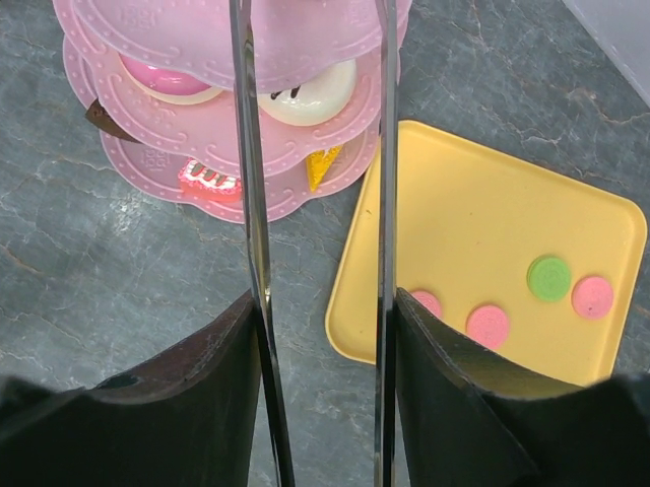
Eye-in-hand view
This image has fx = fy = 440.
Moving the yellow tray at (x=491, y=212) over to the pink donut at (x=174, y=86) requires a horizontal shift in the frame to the left.
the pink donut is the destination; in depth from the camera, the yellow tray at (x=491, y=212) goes closer
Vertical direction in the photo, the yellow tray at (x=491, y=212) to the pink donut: up.
